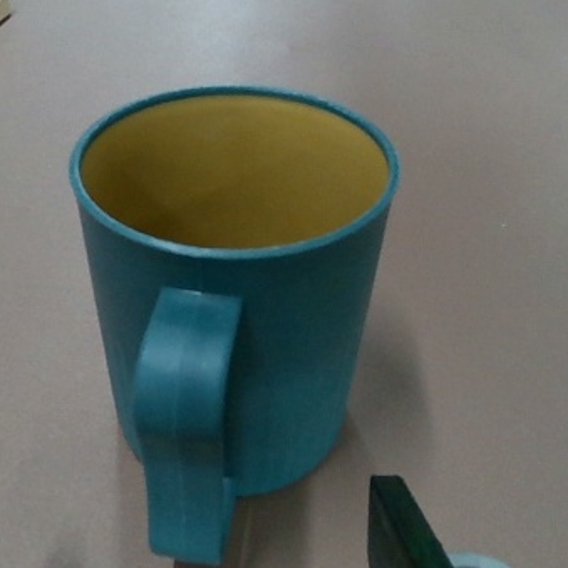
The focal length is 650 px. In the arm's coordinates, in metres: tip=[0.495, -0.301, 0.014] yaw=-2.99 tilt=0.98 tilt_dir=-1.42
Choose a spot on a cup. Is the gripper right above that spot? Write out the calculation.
Cup: at (233, 201)
Where the gripper would land: (180, 487)
Offset right in the image ≈ 0.016 m
Offset up in the image ≈ 0.083 m
Image right, in the arm's axes = (cos(yaw), sin(yaw)) = (cos(-2.99), sin(-2.99)) = (-0.989, -0.151)
Image up, in the arm's axes = (-sin(yaw), cos(yaw)) = (0.151, -0.989)
Move = offset right × image right + offset up × image up = 0.016 × (-0.989, -0.151) + 0.083 × (0.151, -0.989) = (-0.003, -0.085) m
New position = tip + move = (0.495, -0.301) + (-0.003, -0.085) = (0.492, -0.386) m
Length of the move = √((-0.003)² + (-0.085)²) = 0.085 m
Lined up (within 0.02 m)? 0.085 ≥ 0.02, so no
